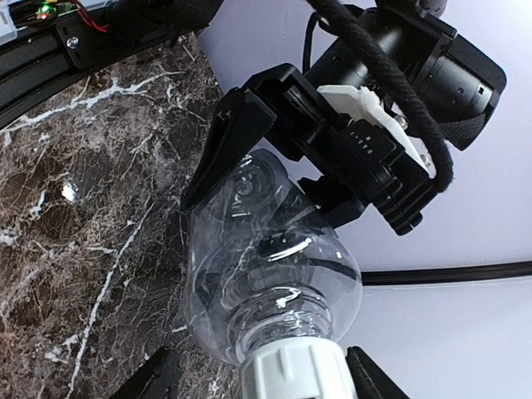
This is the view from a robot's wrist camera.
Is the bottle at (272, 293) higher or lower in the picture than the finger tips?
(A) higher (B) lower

(A)

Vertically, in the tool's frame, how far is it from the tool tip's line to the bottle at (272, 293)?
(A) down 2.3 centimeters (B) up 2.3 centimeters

(B)

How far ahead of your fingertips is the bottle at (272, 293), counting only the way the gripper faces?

1.0 centimeters

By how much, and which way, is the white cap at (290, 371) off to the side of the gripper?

right 0.7 centimeters

